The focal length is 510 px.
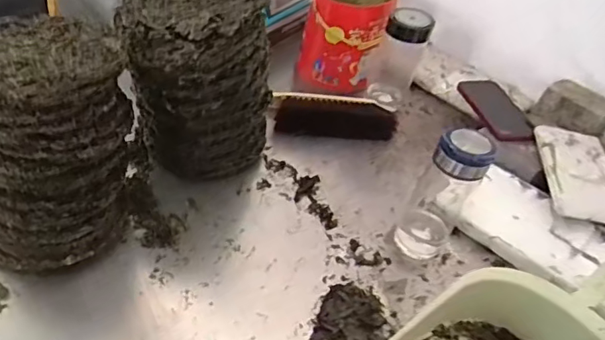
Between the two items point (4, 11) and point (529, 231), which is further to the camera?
point (4, 11)

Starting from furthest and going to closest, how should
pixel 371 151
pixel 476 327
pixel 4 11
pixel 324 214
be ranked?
pixel 4 11
pixel 371 151
pixel 324 214
pixel 476 327

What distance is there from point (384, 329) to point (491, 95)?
0.69 meters

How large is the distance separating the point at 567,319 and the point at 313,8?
2.263ft

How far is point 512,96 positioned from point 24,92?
102.9 cm

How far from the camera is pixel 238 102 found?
715 mm

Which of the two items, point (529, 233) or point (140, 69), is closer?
point (140, 69)

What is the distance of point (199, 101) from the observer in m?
0.68

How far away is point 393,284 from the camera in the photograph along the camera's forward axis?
29.91 inches

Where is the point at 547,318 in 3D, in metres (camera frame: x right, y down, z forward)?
(0.287, 0.182, 0.686)

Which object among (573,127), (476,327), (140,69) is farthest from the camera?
(573,127)

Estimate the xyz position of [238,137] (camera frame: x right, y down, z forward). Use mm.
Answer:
(-103, -51, 795)

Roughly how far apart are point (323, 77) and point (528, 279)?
1.923 feet

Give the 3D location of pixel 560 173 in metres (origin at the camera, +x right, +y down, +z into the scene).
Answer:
(0.426, 0.008, 0.974)

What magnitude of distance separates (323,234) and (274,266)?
0.10m

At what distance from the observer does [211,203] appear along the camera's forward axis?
79.4 centimetres

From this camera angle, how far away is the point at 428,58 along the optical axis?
1.18 meters

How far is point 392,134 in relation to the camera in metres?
1.02

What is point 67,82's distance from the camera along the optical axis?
1.665ft

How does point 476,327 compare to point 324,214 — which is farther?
point 324,214

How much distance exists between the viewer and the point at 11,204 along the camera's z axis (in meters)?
0.58

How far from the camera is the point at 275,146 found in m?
0.95

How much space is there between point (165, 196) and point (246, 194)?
0.440 ft
